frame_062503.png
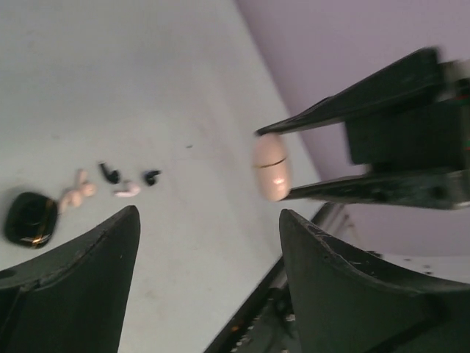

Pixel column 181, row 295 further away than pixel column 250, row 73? no
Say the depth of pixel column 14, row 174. The camera sees pixel column 14, row 174 at a depth of 300 mm.
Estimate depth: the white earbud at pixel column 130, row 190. In this image, the depth of the white earbud at pixel column 130, row 190 is roughly 386 mm.
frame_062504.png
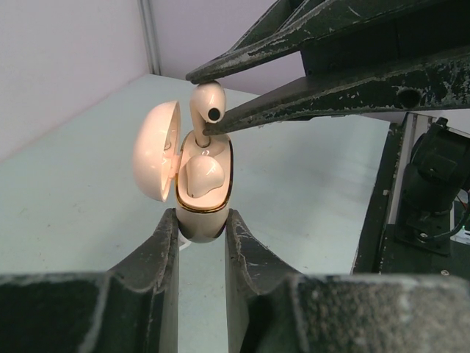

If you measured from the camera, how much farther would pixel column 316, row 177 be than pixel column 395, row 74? Along the optical axis, pixel column 316, row 177 lies beyond pixel column 395, row 74 by 476 mm.
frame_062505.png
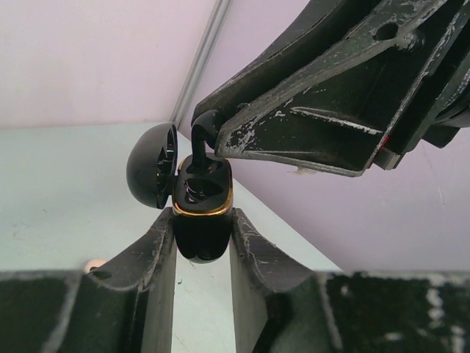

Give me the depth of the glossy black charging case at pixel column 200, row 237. The glossy black charging case at pixel column 200, row 237 lies at roughly 116 mm from the camera.
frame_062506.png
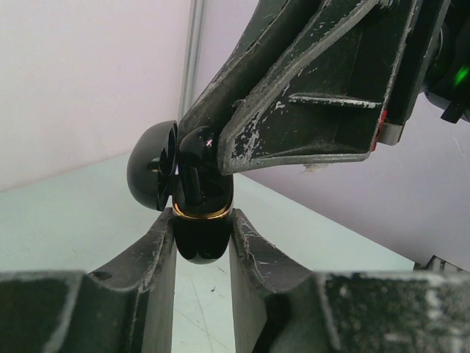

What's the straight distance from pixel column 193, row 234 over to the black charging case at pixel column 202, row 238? The direct distance between pixel column 193, row 234 and the black charging case at pixel column 202, row 238 works out to 4 mm.
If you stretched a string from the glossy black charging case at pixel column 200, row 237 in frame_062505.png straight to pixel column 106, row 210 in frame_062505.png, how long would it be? The 3D distance between the glossy black charging case at pixel column 200, row 237 in frame_062505.png and pixel column 106, row 210 in frame_062505.png comes to 473 mm.
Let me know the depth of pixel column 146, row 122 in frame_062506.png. By my estimate, pixel column 146, row 122 in frame_062506.png is 853 mm from the camera.
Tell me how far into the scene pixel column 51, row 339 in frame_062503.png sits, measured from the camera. From the lens, pixel column 51, row 339 in frame_062503.png is about 69 mm away.
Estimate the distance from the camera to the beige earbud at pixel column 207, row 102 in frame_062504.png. From where the picture was taken, the beige earbud at pixel column 207, row 102 in frame_062504.png is about 125 mm away.
